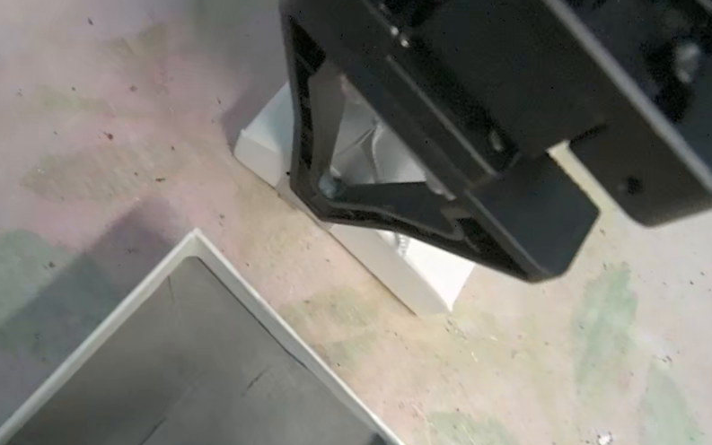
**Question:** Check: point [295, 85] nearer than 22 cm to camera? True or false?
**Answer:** True

